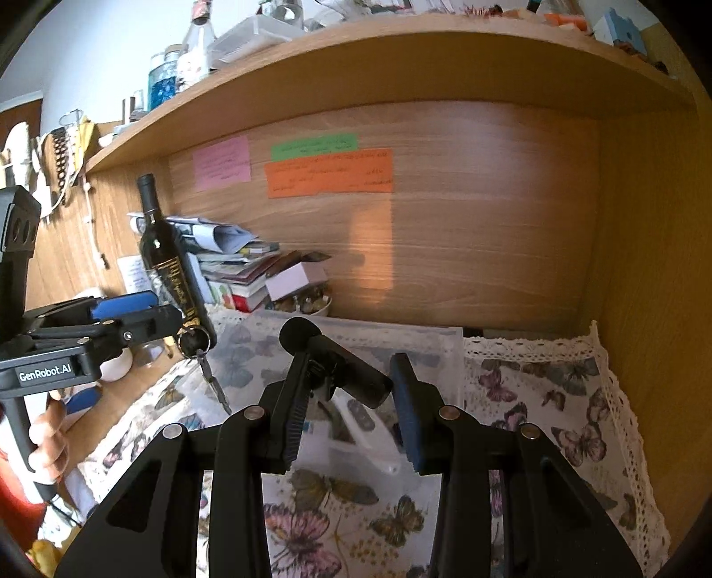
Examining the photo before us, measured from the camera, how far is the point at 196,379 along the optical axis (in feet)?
1.07

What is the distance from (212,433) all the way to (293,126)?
0.41 meters

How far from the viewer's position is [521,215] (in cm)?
31.0

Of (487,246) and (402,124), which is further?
(487,246)

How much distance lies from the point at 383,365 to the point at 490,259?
212mm

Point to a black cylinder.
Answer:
[338,363]

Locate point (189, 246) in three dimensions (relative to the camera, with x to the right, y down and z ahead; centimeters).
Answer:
(-24.1, -7.3, 36.2)

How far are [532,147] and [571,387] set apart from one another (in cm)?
30.9

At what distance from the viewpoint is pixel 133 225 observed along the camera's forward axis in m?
0.37

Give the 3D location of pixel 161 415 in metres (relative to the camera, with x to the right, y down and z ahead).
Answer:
(-0.233, 0.151, 0.259)

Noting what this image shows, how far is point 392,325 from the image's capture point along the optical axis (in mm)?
383

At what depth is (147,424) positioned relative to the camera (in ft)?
0.78

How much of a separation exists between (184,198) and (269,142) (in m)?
0.25

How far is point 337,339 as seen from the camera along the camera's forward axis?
39.0 centimetres

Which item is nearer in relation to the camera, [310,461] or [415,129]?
[310,461]

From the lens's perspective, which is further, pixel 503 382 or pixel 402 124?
pixel 402 124

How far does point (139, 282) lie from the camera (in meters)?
0.39

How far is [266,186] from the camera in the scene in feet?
1.36
